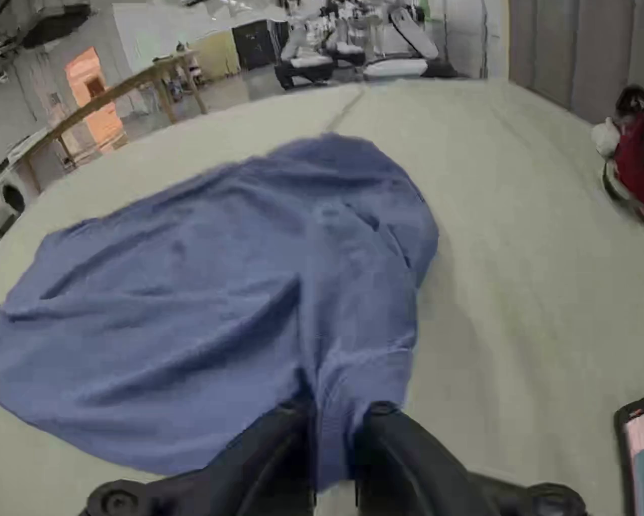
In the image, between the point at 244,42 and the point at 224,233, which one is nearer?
the point at 224,233

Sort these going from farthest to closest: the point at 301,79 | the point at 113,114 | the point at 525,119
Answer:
1. the point at 113,114
2. the point at 301,79
3. the point at 525,119

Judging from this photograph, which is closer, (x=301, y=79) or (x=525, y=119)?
(x=525, y=119)

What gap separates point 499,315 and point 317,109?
55.7 cm

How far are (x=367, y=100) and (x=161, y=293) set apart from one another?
0.568 meters

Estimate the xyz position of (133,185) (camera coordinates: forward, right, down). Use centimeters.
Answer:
(47.1, -36.7, -14.4)

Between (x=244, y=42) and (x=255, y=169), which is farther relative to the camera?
(x=244, y=42)

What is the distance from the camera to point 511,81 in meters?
0.647

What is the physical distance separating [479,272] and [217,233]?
23.0 centimetres

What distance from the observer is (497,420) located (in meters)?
0.117

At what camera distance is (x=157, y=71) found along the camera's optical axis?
128.8cm

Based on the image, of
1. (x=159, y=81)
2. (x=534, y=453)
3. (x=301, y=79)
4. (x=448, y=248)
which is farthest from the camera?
(x=301, y=79)

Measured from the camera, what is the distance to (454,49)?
2682 mm

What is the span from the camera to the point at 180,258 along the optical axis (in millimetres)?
249

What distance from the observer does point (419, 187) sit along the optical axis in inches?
10.89

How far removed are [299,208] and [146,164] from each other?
20.30 inches

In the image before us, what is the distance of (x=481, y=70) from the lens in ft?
7.567

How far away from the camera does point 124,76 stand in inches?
183.15

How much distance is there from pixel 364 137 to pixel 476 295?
305mm

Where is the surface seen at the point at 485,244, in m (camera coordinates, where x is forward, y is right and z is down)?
(0.206, 0.132, -0.012)

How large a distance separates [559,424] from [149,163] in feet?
2.478

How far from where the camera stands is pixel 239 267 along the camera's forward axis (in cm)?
22.7

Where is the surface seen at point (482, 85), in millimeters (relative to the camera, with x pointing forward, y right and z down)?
(620, 438, -490)
